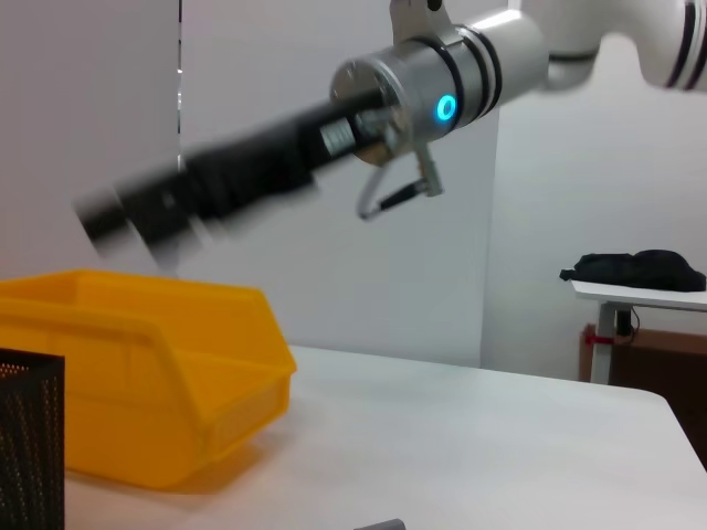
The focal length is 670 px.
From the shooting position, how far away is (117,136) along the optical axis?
2.439 feet

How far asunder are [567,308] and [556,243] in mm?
258

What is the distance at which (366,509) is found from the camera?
441 mm

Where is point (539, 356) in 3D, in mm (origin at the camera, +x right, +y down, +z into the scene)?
(764, 349, 2674)

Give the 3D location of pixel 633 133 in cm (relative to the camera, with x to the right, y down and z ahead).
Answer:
(105.9, -50.0, 250.7)

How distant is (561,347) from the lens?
2.647m

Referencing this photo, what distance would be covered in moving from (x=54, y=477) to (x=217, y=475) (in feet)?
0.451

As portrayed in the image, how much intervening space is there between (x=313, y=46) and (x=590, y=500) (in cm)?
58.1

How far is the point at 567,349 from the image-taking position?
2643 mm

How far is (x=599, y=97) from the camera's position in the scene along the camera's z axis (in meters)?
2.517

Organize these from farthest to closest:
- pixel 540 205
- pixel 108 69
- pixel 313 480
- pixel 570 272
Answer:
1. pixel 540 205
2. pixel 570 272
3. pixel 108 69
4. pixel 313 480

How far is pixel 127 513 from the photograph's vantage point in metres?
0.420

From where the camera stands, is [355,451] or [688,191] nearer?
[355,451]

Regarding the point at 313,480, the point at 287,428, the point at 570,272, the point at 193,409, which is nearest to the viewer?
the point at 193,409

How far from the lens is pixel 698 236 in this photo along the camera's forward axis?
250.0cm

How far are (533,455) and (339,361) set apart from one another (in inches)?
11.64

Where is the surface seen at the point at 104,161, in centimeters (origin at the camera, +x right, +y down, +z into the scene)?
(-25.9, -11.4, 72.6)

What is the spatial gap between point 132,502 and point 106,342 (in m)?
0.104

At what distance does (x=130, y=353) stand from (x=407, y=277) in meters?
0.445

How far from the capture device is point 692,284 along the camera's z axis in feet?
6.634

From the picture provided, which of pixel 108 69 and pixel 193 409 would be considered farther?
pixel 108 69

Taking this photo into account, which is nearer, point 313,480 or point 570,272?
point 313,480

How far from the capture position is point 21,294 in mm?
531
